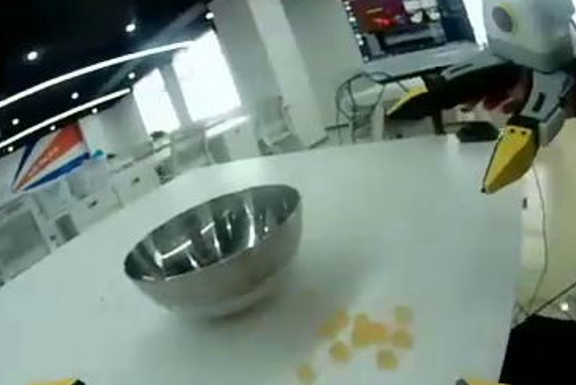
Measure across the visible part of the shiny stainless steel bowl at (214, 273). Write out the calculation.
Actual size: about 15.8 cm
Edges: (146, 294), (301, 216)
Size in the image = sqrt((301 - 146)^2 + (294 - 216)^2) = 174 px
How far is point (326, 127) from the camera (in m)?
4.346
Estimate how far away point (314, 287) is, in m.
0.343
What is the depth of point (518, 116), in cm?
18.9
